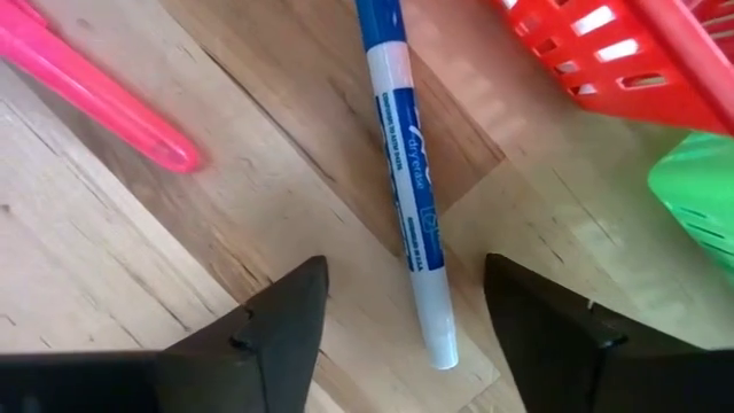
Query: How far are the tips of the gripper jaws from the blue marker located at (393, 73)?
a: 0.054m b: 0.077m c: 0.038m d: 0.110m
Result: a
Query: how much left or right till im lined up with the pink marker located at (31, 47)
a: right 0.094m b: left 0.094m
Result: b
